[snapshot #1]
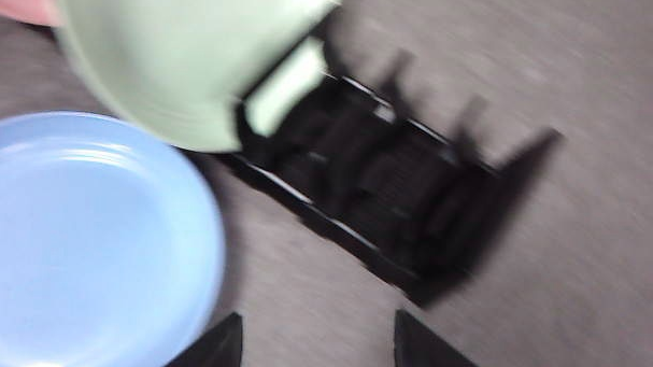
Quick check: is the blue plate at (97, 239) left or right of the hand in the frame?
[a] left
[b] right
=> [a] left
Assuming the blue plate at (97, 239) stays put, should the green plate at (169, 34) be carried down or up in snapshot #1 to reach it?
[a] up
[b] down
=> [b] down
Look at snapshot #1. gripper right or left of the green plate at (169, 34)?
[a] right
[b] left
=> [a] right
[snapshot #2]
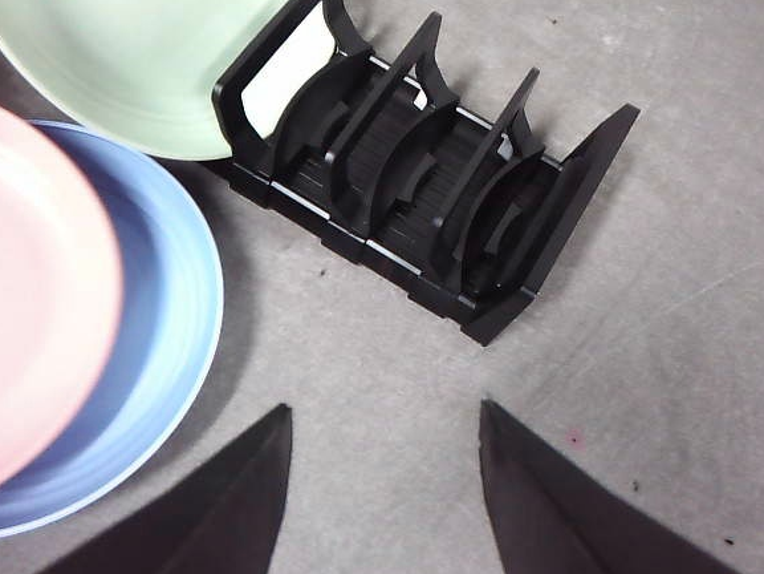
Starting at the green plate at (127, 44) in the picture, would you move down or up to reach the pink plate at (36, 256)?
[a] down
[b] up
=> [a] down
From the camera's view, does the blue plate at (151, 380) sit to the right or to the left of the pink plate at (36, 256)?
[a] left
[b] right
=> [b] right
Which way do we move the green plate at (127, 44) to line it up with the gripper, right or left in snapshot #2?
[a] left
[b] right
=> [b] right
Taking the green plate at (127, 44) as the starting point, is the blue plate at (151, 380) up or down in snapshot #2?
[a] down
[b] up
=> [a] down
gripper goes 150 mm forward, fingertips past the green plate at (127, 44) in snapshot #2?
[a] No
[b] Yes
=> [a] No
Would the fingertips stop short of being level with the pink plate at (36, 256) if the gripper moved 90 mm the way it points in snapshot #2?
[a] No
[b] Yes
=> [b] Yes
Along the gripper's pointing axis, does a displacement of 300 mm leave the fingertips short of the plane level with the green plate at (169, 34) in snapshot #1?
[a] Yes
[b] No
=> [b] No
